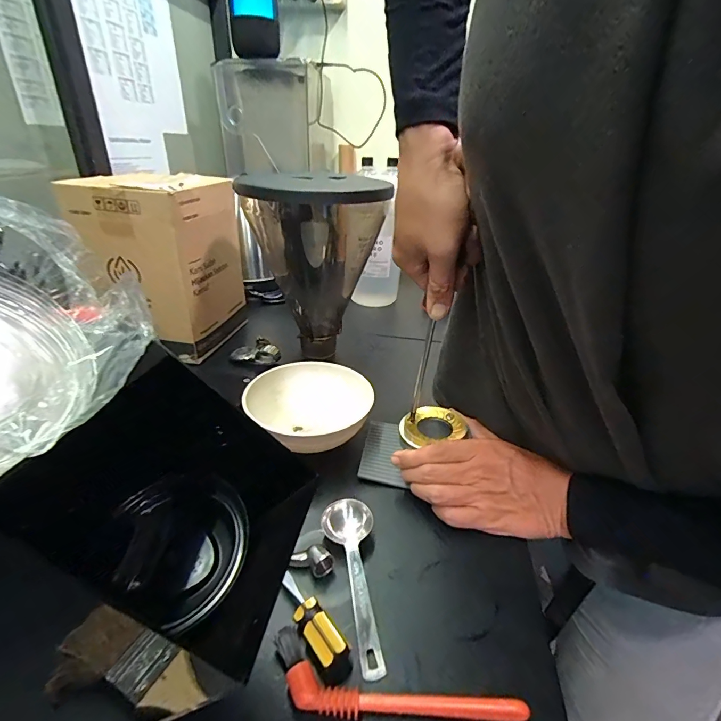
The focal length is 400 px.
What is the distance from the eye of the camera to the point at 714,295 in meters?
0.145

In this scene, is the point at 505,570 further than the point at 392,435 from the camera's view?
No

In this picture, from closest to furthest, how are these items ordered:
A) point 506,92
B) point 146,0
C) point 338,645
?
1. point 506,92
2. point 338,645
3. point 146,0

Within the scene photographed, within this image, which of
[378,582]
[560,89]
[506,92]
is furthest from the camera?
[378,582]

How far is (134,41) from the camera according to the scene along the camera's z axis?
2.416ft

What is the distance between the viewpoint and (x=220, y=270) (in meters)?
0.622

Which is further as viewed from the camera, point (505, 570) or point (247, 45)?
point (247, 45)

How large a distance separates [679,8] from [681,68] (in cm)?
1.5

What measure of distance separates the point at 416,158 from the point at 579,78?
0.151m

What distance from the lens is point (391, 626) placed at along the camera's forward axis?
11.33 inches

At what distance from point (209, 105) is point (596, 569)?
120.8 centimetres

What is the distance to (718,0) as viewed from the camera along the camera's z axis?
10.8cm

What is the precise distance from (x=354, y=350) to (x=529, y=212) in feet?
1.615

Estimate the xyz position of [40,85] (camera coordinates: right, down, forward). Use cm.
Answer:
(-44.9, -38.5, 56.0)

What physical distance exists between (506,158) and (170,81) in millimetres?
959

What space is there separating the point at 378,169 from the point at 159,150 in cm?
52.6

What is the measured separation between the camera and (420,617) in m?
0.297

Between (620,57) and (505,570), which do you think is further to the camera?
(505,570)

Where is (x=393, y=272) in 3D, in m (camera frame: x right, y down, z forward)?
(0.070, -0.183, 0.835)

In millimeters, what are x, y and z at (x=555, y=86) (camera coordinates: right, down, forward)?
(77, -108, 157)

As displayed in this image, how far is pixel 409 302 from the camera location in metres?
0.875

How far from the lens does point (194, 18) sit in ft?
2.989

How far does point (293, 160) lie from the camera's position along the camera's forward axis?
99.5 cm
